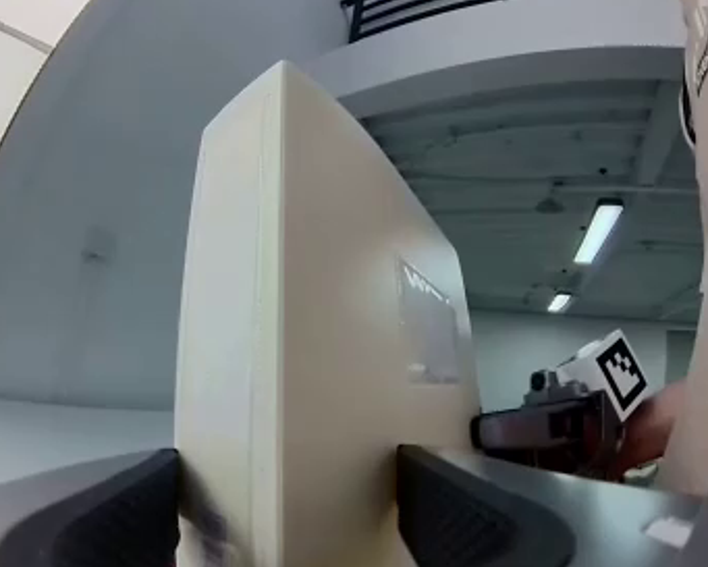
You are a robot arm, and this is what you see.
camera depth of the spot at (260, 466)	6.3 centimeters
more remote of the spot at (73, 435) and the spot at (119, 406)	the spot at (119, 406)
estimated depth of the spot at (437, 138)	226.2 centimeters
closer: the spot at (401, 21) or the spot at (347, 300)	the spot at (347, 300)
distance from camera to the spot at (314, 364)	7.7 centimeters
